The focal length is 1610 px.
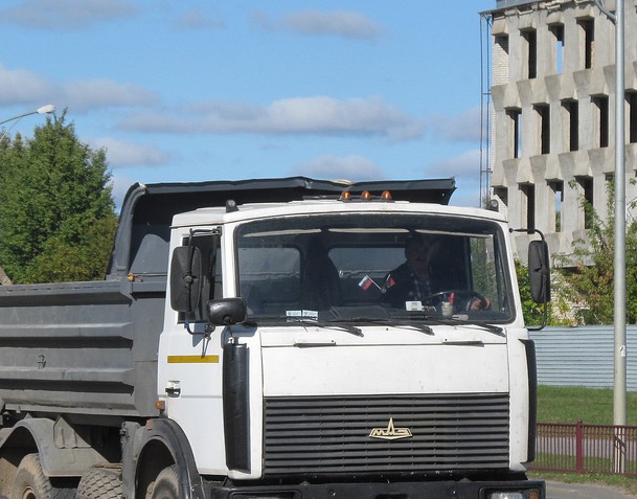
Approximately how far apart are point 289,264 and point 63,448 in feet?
9.57

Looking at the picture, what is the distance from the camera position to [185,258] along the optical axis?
987 cm

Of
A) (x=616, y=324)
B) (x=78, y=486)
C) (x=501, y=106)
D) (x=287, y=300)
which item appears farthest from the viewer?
(x=501, y=106)

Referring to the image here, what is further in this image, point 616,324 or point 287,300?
point 616,324

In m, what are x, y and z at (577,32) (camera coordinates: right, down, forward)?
(11.01, -9.19, 68.45)

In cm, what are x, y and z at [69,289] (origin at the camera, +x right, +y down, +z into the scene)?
(-179, 29, 1149)

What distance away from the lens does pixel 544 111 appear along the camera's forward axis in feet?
234

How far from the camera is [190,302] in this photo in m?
9.81

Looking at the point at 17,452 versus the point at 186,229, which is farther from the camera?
the point at 17,452

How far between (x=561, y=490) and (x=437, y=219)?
535 inches

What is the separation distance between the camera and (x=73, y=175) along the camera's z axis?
76831 millimetres

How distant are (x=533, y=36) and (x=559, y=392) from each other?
91.9ft

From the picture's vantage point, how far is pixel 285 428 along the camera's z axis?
31.2 feet

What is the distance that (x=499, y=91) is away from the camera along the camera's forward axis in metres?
73.0

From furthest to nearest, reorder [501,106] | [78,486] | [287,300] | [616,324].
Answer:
1. [501,106]
2. [616,324]
3. [78,486]
4. [287,300]

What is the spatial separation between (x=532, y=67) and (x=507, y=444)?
6332 centimetres

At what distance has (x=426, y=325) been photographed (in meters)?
9.96

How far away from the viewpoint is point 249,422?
31.0ft

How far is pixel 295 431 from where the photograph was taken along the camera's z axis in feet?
31.2

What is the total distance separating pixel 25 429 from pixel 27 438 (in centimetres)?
18

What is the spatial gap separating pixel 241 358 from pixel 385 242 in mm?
1328

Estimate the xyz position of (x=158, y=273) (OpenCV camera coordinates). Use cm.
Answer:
(-121, 18, 1209)

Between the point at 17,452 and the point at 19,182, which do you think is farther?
the point at 19,182
